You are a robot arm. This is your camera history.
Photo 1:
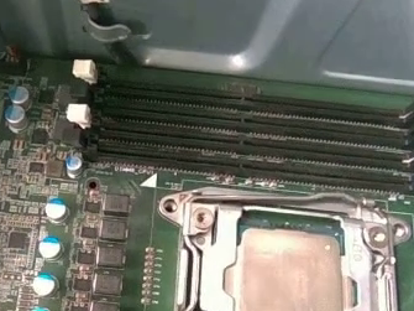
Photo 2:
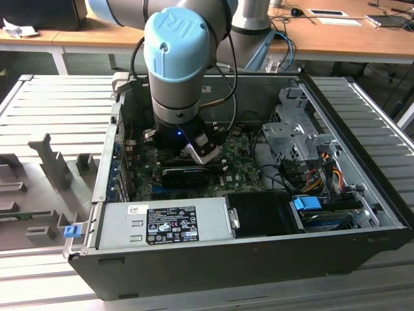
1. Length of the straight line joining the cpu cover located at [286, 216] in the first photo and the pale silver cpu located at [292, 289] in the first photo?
3.0 cm.
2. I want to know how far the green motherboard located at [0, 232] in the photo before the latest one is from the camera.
18.3 cm.
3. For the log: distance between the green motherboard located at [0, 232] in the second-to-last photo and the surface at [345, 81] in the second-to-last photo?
16.1 cm.
